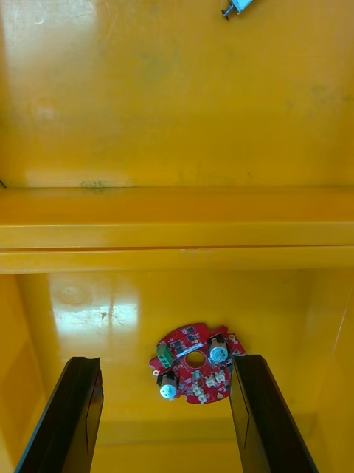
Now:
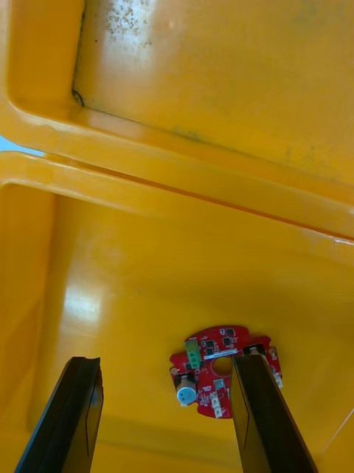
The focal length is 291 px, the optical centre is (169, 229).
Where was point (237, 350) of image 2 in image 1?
[202, 344]
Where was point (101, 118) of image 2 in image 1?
[17, 197]
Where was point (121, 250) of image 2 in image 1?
[77, 287]
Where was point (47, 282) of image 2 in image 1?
[29, 327]
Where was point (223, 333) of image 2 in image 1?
[185, 332]
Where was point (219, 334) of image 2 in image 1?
[182, 334]
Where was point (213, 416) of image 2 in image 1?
[198, 402]
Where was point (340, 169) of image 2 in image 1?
[230, 176]
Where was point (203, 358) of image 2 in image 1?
[176, 356]
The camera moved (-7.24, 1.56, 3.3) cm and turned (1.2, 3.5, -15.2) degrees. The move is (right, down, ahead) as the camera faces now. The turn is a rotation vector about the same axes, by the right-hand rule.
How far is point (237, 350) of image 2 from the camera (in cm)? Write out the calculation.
Match in image 1: (202, 344)
Lens distortion: small
Corrected for the turn = (202, 344) rotated by (-1.2, -3.5, 15.2) degrees = (152, 353)
Shift in x = 152 - 237 = -85 px
Pixels from centre = 152 - 169 = -17 px
Depth = (focal length × move right - pixels from centre × move ahead) / shift = (291 × (-7.24) - (-17) × 3.3) / (-85) = (-2106.84 - (-56.1)) / (-85) = -2050.74 / (-85) = 24.1 cm
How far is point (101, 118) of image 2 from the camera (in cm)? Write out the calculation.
Match in image 1: (17, 197)
Lens distortion: small
Corrected for the turn = (17, 197) rotated by (-1.2, -3.5, 15.2) degrees = (8, 160)
Shift in x = 8 - 101 = -93 px
Pixels from centre = 8 - 169 = -161 px
Depth = (focal length × move right - pixels from centre × move ahead) / shift = (291 × (-7.24) - (-161) × 3.3) / (-93) = (-2106.84 - (-531.3)) / (-93) = -1575.54 / (-93) = 16.9 cm
